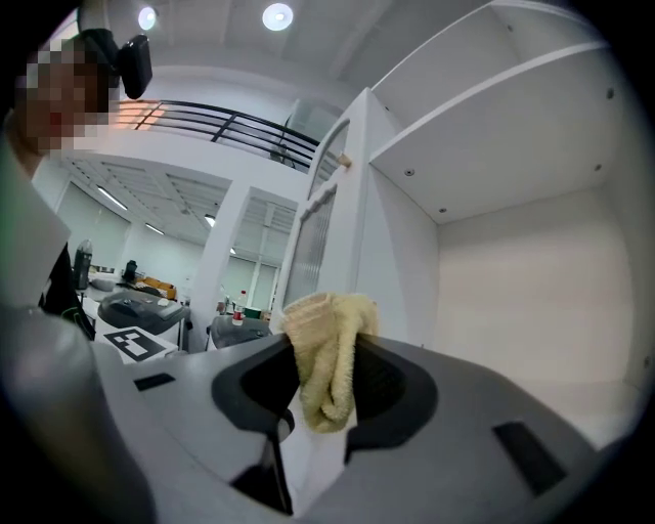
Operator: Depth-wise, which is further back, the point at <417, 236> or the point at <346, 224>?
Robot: point at <417, 236>
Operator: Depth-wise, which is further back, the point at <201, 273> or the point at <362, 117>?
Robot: point at <201, 273>
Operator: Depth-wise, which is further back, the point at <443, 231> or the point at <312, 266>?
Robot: point at <443, 231>
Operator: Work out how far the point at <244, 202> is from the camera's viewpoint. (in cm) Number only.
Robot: 152.7
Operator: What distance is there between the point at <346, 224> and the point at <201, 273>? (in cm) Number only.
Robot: 160.4
